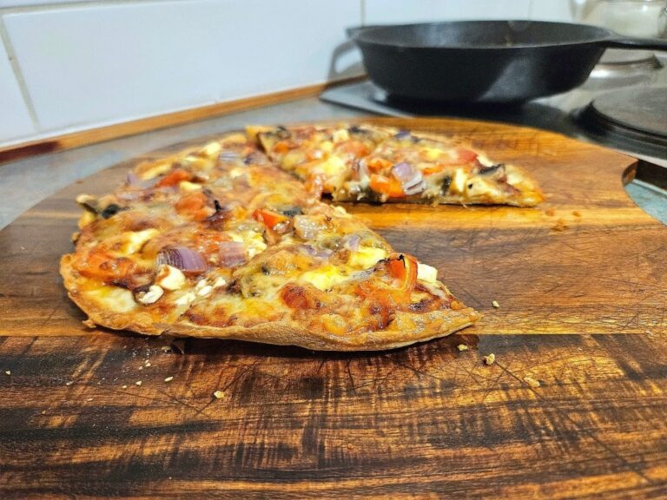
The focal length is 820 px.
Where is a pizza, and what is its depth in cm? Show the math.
Pixel: (262, 247)
Endpoints: (75, 240), (516, 199)
Size in pixels = √((516 - 75)² + (240 - 199)²) = 443 px
Real size ≈ 22.1 cm
Depth = focal length · real size / size in pixels = 820 · 22.1 / 443 = 40.9 cm
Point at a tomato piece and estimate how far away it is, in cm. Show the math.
Pixel: (106, 266)
Endpoints: (77, 264), (136, 270)
Size in pixels = √((136 - 77)² + (270 - 264)²) = 59 px
Real size ≈ 3.0 cm
Depth = focal length · real size / size in pixels = 820 · 3.0 / 59 = 41.7 cm
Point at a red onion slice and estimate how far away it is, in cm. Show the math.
Pixel: (182, 259)
Endpoints: (158, 253), (207, 266)
Size in pixels = √((207 - 158)² + (266 - 253)²) = 51 px
Real size ≈ 2.5 cm
Depth = focal length · real size / size in pixels = 820 · 2.5 / 51 = 40.2 cm
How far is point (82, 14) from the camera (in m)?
0.58
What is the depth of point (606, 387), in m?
0.34
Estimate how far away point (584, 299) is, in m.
0.39
